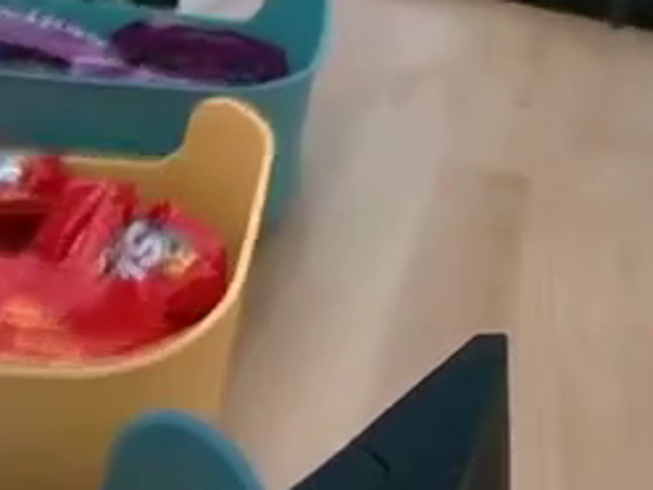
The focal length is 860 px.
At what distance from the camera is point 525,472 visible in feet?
0.908

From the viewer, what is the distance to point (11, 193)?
284mm

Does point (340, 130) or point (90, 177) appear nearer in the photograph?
point (90, 177)

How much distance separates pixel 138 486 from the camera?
0.668ft

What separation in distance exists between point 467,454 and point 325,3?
352 mm

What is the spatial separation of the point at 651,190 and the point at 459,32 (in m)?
0.215

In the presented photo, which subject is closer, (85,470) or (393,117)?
(85,470)

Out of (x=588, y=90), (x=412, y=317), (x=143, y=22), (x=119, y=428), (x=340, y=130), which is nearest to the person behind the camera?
(x=119, y=428)

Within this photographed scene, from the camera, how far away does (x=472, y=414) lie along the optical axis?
7.7 cm

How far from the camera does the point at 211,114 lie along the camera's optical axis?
30.9 cm

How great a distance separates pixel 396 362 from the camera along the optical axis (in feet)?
1.043

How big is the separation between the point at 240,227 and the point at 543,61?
336mm

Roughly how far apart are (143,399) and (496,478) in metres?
0.155

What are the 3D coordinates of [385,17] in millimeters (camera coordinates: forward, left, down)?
(598, -43, -159)

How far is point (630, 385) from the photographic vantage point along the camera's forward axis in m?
0.310

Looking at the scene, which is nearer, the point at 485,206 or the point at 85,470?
the point at 85,470

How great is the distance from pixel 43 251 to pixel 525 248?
0.658 ft

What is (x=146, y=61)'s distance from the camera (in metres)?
0.398

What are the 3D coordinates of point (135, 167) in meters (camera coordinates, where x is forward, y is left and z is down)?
(0.319, 0.064, -0.027)

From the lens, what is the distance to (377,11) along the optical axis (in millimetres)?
606

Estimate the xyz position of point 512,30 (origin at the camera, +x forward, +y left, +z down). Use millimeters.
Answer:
(601, -134, -156)

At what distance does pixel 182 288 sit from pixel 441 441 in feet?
0.676

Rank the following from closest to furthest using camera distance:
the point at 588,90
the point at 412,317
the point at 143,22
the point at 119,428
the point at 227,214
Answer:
1. the point at 119,428
2. the point at 227,214
3. the point at 412,317
4. the point at 143,22
5. the point at 588,90
